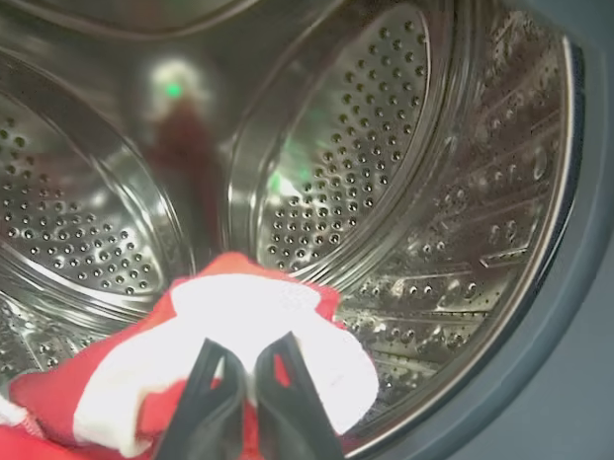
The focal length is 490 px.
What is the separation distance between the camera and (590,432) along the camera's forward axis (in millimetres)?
161

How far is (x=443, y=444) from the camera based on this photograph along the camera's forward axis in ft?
0.72

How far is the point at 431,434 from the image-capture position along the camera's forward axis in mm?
230

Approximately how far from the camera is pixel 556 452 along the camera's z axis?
0.562 ft

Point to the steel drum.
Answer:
[31,187]

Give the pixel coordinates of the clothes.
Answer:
(234, 309)
